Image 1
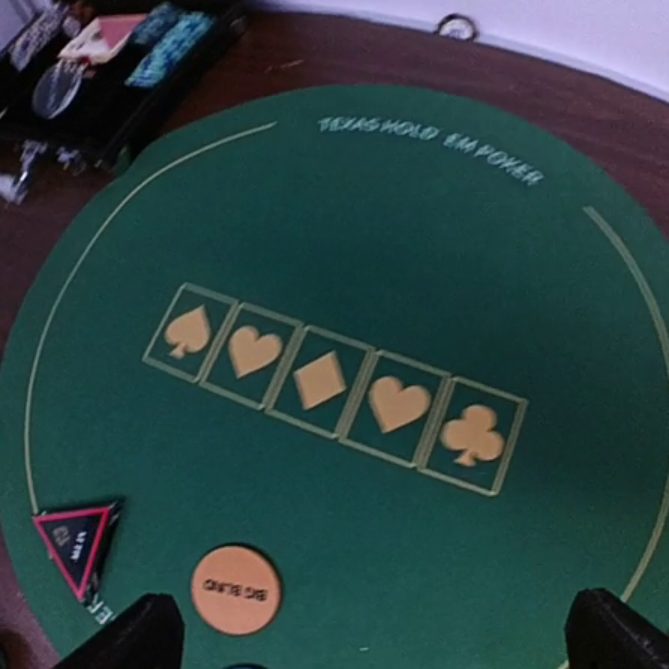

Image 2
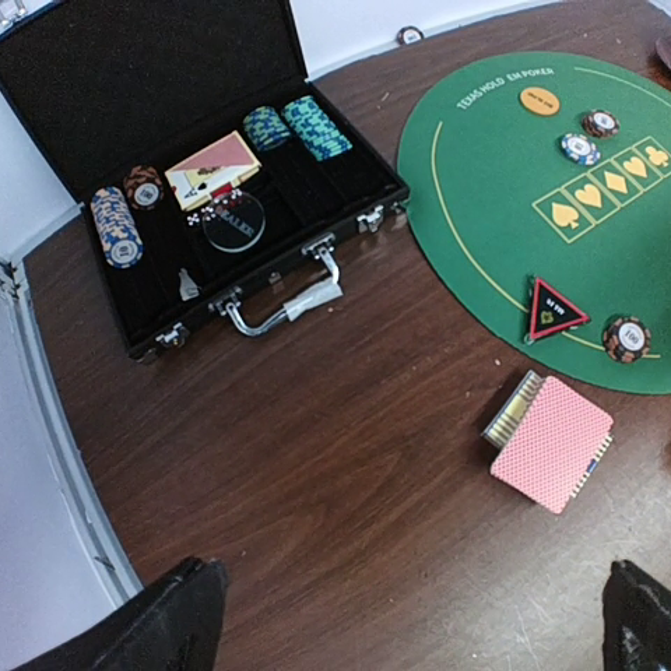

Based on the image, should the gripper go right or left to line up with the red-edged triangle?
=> right
